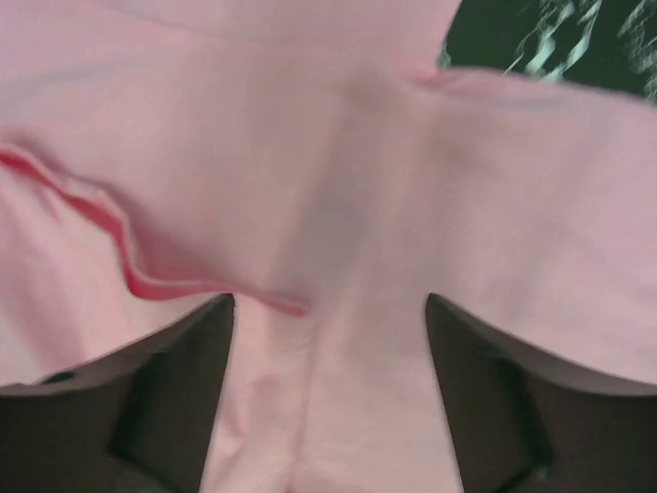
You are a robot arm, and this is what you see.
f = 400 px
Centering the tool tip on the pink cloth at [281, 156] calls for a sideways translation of 2.1 cm left.
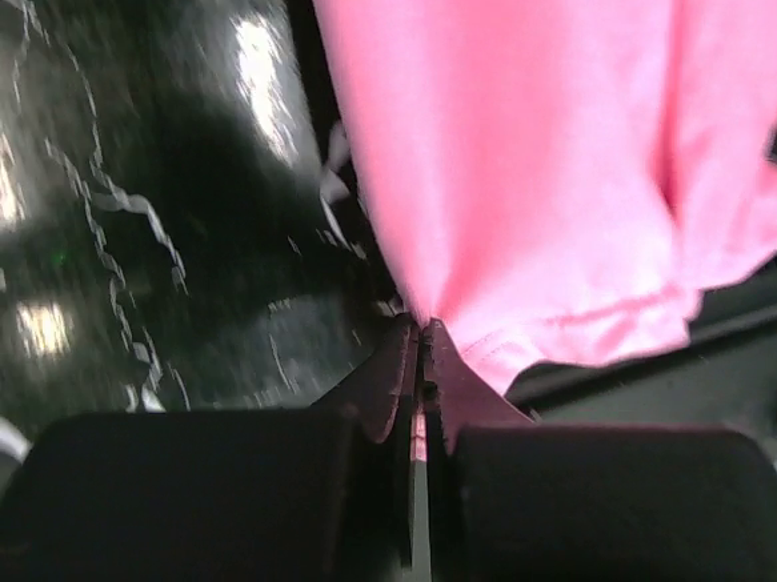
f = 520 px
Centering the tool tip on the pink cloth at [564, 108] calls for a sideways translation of 4.4 cm right.
